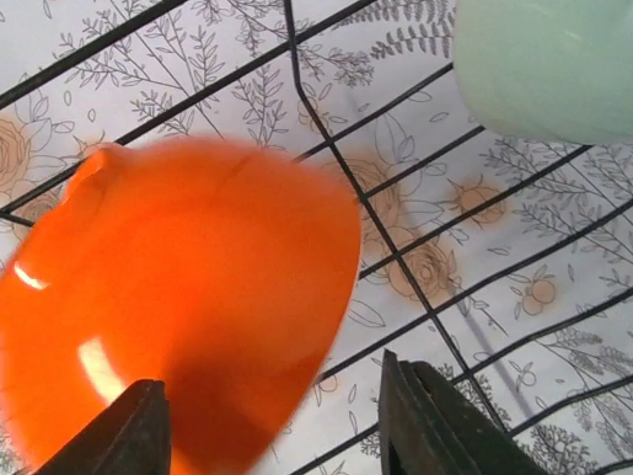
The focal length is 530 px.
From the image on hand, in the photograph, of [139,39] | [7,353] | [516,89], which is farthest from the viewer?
[139,39]

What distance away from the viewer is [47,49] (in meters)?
0.242

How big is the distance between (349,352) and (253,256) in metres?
0.150

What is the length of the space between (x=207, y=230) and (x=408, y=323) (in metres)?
0.158

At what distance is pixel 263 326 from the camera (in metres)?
0.087

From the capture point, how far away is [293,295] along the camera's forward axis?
0.087 meters

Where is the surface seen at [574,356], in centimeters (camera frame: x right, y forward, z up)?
(10.5, 23.1, -4.9)

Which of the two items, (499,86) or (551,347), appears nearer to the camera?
(499,86)

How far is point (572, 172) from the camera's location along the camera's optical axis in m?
0.240

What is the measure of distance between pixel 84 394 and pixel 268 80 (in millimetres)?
181

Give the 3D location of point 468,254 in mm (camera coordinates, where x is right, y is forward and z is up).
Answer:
(64, 235, -7)

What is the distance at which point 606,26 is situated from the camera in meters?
0.146

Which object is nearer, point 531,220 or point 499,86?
point 499,86

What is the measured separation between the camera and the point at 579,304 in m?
0.233

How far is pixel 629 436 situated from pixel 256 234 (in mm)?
209

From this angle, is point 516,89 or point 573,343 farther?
point 573,343

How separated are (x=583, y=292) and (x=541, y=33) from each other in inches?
4.89

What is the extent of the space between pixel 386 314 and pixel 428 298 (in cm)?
1.9

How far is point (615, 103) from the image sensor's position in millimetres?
158

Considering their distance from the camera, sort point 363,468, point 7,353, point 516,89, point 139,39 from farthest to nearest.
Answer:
point 139,39 > point 363,468 > point 516,89 > point 7,353

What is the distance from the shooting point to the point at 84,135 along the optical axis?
9.35 inches

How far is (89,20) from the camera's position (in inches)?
9.63

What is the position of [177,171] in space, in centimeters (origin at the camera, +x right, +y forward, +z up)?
(-2.5, 9.3, 1.2)
